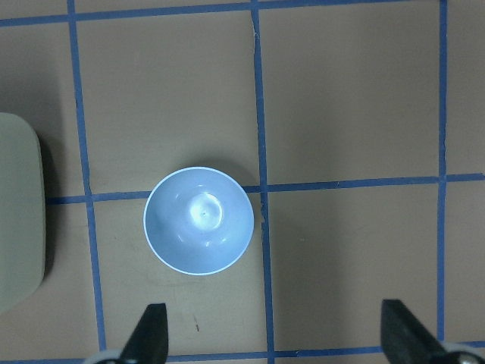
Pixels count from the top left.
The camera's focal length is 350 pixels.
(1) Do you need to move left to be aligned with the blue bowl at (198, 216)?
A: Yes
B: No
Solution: A: Yes
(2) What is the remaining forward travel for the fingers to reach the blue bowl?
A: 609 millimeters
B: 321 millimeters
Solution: B: 321 millimeters
